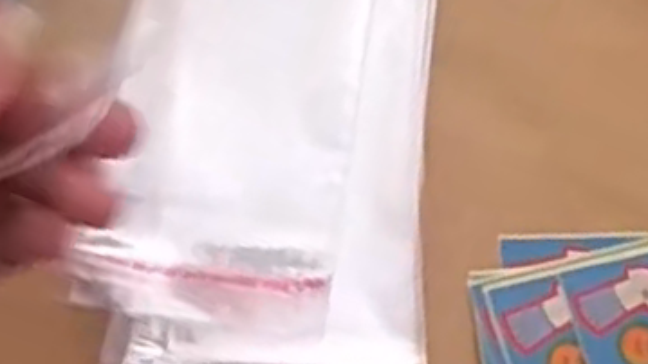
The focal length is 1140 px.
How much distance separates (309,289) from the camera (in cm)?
32.0

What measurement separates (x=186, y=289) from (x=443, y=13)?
121 millimetres

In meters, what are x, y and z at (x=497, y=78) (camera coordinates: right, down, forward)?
(0.054, -0.033, 0.354)

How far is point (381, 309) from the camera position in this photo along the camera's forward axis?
0.32m

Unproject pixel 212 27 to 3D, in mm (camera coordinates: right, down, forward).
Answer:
(-35, -48, 352)

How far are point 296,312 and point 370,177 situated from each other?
47 millimetres

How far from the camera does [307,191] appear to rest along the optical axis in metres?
0.33

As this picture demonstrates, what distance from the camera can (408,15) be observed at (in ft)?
1.15

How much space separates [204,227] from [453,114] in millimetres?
84

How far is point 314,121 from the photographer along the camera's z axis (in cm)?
34.3

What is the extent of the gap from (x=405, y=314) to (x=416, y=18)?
0.09 m

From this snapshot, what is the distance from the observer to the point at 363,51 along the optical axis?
1.141 ft

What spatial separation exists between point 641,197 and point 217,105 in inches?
5.17

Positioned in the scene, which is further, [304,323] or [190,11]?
[190,11]

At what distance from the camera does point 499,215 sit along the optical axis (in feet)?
1.12

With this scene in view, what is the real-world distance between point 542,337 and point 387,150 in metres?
0.07

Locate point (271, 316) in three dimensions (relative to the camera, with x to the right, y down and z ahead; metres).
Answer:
(-0.014, 0.037, 0.316)

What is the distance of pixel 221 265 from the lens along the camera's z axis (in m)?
0.32

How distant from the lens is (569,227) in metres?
0.34
